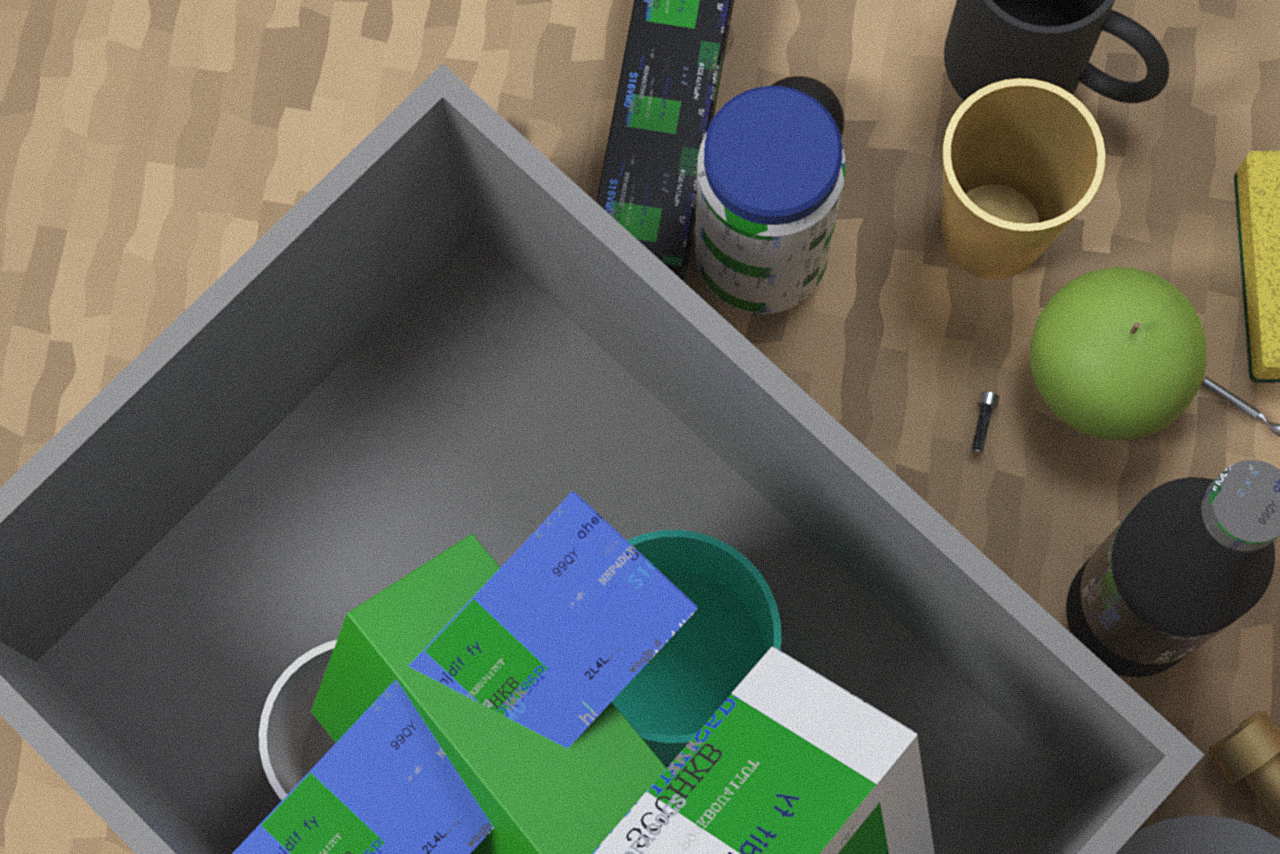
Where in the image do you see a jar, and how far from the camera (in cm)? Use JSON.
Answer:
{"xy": [767, 199], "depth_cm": 98.2}

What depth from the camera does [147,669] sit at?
1.074 m

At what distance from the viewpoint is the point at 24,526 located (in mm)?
943

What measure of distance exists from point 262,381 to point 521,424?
12.6cm

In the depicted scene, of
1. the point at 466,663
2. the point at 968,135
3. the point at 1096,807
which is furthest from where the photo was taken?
the point at 968,135

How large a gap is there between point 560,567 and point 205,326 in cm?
17.9

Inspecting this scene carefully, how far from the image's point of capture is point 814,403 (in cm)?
92.7

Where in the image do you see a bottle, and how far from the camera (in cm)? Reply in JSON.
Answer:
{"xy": [1178, 569], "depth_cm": 91.2}

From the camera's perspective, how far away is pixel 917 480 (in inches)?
43.06

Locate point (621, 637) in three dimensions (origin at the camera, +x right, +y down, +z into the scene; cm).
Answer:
(-0.7, 7.7, 87.4)

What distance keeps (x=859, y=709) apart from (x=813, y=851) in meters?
0.058

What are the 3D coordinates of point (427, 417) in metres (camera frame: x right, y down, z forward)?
(-0.097, -0.004, 1.101)

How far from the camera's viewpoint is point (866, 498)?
0.939 m

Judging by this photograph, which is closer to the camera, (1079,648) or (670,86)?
(1079,648)

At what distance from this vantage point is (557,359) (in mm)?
1107

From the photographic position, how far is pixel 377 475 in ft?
3.590

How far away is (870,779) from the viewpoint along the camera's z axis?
0.835 meters

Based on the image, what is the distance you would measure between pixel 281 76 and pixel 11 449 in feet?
0.712
